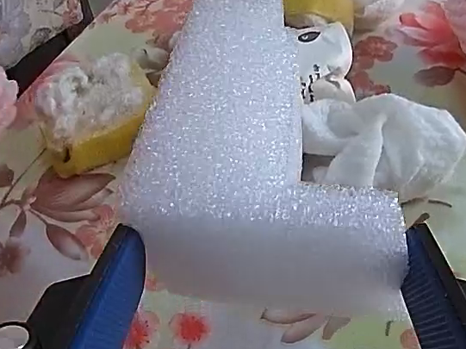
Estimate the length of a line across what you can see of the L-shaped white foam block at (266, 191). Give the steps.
Real size ≈ 7.2 cm
Edge pixels: (253, 304), (285, 28)
Size in pixels = √((285 − 253)² + (304 − 28)²) = 278 px
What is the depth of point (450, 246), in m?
0.21
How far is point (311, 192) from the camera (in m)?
0.11
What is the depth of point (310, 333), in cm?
19.2
